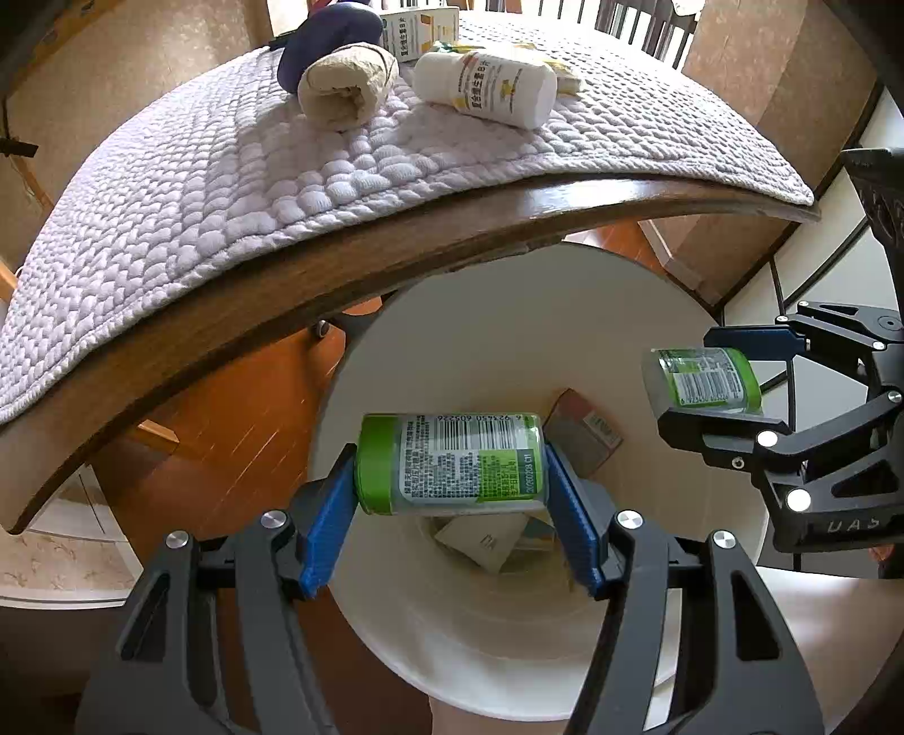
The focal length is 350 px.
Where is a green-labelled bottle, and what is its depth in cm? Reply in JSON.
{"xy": [452, 463], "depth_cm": 9.7}
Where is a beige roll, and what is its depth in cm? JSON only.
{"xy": [344, 85], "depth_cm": 8.7}
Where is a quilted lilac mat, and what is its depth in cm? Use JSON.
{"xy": [225, 187], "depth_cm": 9.6}
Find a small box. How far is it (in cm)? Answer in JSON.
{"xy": [582, 429], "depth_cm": 28.3}
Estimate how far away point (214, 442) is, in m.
0.83
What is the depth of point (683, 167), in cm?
11.2
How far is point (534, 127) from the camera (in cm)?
10.5
